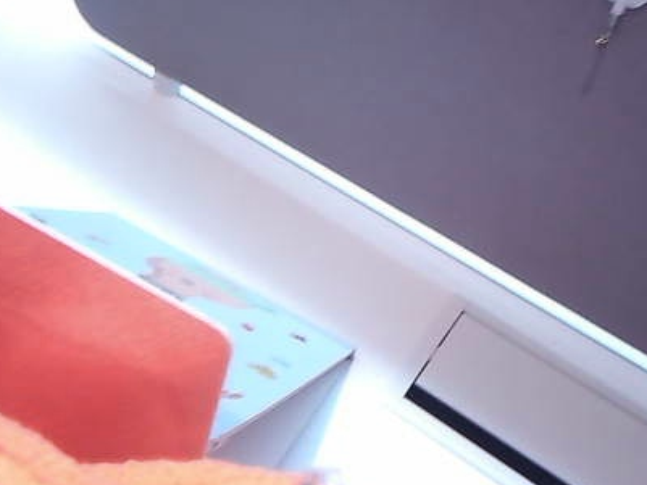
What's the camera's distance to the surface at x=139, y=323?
approximately 9.1 inches
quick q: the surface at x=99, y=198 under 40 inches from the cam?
yes
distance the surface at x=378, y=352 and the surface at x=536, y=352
approximately 4.5 inches
